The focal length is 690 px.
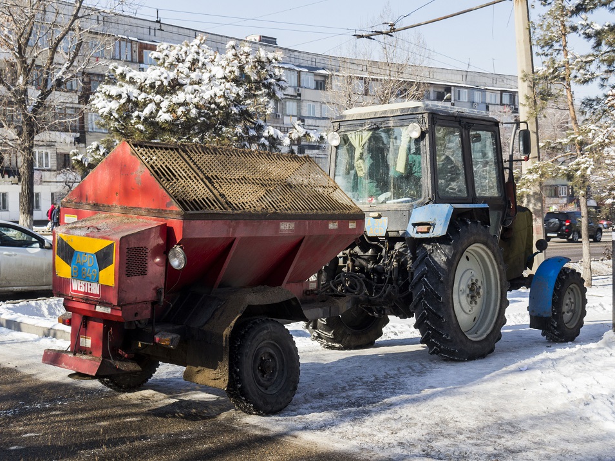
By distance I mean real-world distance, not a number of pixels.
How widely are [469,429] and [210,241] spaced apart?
2.47 meters

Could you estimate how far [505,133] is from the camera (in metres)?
60.8

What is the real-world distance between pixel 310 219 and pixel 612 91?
8.17 meters

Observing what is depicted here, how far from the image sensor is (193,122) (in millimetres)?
17988

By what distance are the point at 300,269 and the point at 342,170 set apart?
2.44 meters

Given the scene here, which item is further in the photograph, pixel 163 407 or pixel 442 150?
pixel 442 150

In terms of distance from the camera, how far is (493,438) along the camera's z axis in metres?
5.10

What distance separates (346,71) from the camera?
3422 cm

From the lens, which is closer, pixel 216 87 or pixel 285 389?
pixel 285 389

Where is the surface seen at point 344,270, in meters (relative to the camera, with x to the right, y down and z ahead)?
(0.43, 0.46, 8.13)

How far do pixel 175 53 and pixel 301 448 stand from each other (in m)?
16.4

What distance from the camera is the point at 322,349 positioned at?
8904 millimetres

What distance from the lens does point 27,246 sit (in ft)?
43.3

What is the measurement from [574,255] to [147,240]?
25.2 m

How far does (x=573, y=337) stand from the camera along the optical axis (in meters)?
9.43

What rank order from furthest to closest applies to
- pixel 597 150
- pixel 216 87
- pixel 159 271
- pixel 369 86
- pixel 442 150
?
pixel 369 86
pixel 216 87
pixel 597 150
pixel 442 150
pixel 159 271

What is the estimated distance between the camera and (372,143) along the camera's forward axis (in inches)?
330

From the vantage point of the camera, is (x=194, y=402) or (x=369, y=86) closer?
(x=194, y=402)

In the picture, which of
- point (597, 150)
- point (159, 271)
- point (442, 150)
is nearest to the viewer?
point (159, 271)

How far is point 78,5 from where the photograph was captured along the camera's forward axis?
772 inches

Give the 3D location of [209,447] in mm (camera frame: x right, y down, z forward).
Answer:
(-690, 1527, 4903)

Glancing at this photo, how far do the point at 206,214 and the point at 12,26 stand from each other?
17.4 m

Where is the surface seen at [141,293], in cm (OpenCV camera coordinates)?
(-125, 47, 526)
